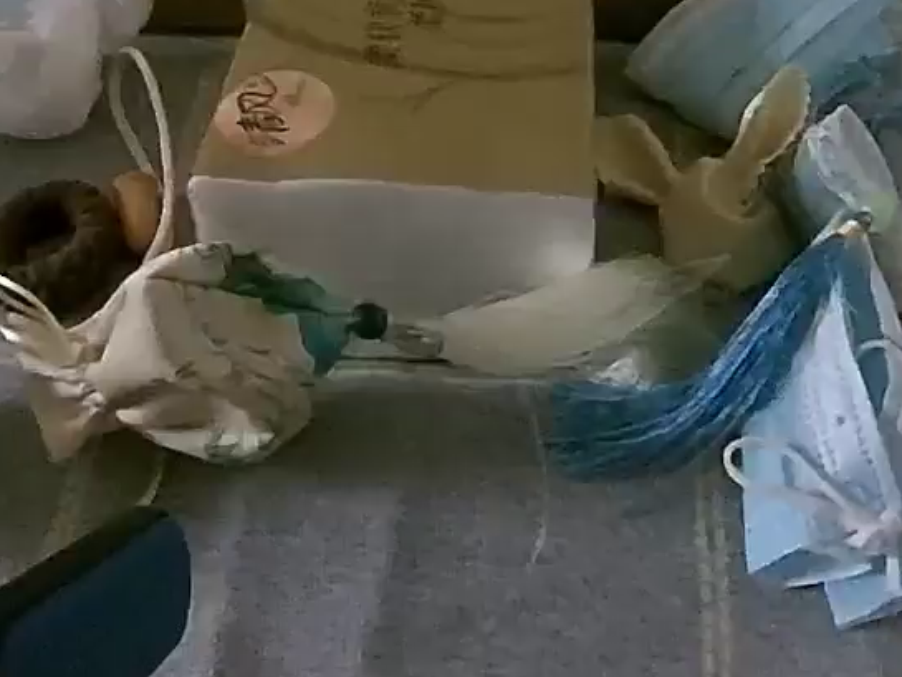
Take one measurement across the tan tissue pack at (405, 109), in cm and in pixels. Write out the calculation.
Actual size ≈ 9.2 cm
Opposite edges: (219, 101), (593, 119)
Size in pixels = sqrt((593 - 219)^2 + (119 - 101)^2) = 374 px
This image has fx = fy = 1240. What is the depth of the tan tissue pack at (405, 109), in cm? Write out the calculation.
Distance from the camera = focal length * actual size / size in pixels = 1240 * 9.2 / 374 = 30.5 cm
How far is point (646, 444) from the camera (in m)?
0.292
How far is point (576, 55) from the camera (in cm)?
31.7
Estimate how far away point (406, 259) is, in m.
0.290
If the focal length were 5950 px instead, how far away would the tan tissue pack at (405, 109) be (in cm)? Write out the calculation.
Distance from the camera = focal length * actual size / size in pixels = 5950 * 9.2 / 374 = 146.4 cm
